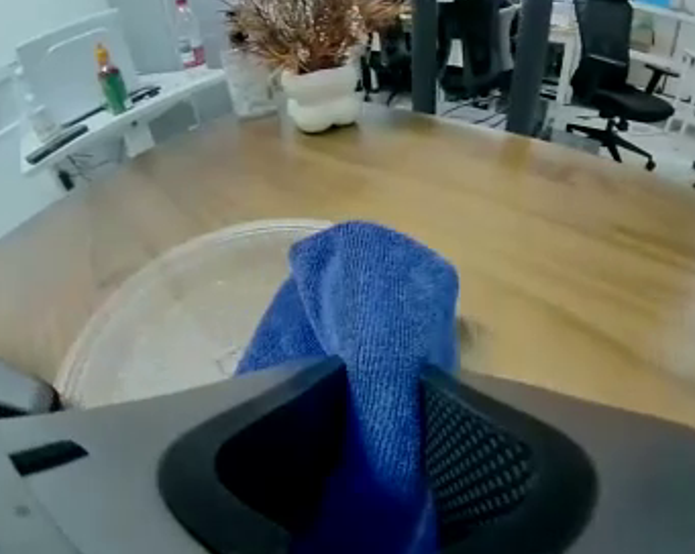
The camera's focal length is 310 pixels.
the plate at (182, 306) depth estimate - 208 millimetres.
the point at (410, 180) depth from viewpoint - 278 millimetres.
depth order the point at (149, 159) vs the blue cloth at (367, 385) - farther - The point at (149, 159).
